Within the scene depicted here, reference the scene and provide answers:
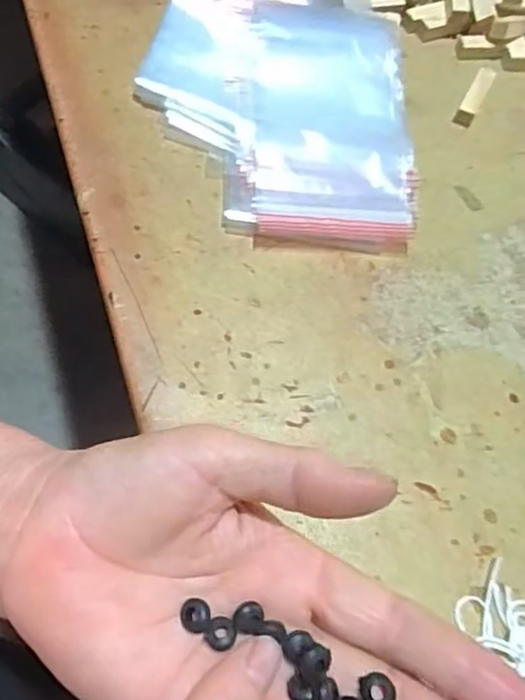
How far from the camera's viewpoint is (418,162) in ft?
1.26

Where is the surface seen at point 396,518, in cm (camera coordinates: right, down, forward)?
(5.5, 7.3, 30.6)

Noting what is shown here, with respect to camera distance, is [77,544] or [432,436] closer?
[77,544]

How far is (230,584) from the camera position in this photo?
8.41 inches

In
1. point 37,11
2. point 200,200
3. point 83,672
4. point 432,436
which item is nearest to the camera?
point 83,672

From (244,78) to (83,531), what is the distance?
11.32 inches

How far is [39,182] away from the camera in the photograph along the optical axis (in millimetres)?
1025

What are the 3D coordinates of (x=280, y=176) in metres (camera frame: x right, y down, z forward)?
(0.007, -0.096, 0.358)

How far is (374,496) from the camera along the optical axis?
0.689 feet

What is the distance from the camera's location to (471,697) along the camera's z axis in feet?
0.65

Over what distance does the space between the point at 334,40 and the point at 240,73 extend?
6.2 centimetres

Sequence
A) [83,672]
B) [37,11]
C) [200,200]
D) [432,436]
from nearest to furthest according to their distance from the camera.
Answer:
1. [83,672]
2. [432,436]
3. [200,200]
4. [37,11]

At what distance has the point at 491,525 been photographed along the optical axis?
0.31 m

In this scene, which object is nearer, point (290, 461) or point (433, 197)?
point (290, 461)

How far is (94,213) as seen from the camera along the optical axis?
33.7cm

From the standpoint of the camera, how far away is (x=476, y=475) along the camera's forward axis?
31.9 centimetres

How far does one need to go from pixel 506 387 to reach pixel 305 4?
263 mm

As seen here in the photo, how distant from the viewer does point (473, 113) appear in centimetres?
40.0

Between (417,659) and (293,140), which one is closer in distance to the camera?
(417,659)

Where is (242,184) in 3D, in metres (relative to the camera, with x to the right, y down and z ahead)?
(-0.013, -0.092, 0.357)

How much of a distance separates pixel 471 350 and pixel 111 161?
0.704 ft

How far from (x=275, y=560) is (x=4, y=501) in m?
0.09

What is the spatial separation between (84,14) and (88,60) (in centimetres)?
4.2
